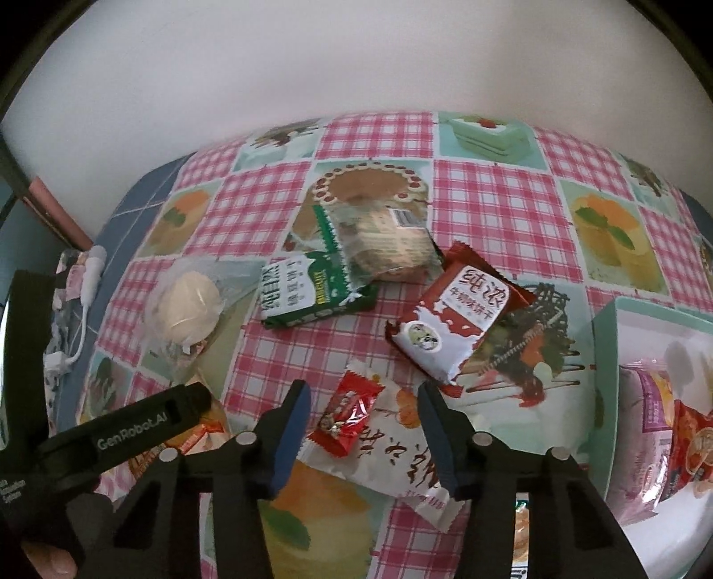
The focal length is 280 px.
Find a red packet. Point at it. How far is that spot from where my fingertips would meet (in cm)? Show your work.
Where the fingertips would meet: pixel (363, 389), depth ~ 12.9 cm
Red packet: pixel (345, 417), depth ~ 13.4 cm
Ahead = object depth - fingertip depth = 13.4 - 12.9 = 0.5 cm
Right of the fingertips ~ -0.9 cm
Down from the fingertips ~ 1.7 cm
Total distance = sqrt(ahead**2 + right**2 + down**2) = sqrt(0.5**2 + (-0.9)**2 + 1.7**2) = 2.0 cm
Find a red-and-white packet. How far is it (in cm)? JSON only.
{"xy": [439, 332], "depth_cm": 13.5}
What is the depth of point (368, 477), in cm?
12.7
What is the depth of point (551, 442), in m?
0.118
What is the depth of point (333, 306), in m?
0.162
